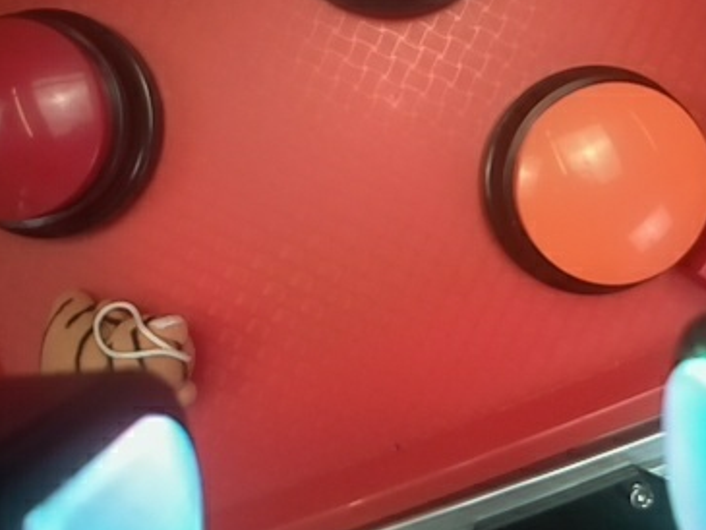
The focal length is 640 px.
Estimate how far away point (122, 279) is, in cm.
24.9
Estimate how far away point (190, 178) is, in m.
0.25
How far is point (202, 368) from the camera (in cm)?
25.2
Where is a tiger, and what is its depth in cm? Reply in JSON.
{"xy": [118, 337], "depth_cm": 21.9}
